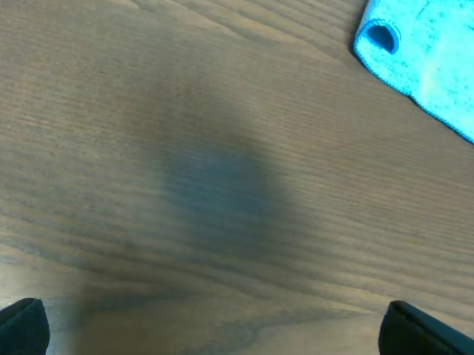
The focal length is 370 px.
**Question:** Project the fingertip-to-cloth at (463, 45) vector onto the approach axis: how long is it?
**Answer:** 27.2 cm

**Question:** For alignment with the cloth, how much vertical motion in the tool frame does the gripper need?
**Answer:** up: 4.7 cm

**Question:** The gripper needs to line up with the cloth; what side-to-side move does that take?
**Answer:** right: 22.3 cm

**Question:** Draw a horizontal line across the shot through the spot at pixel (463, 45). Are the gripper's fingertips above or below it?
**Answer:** below

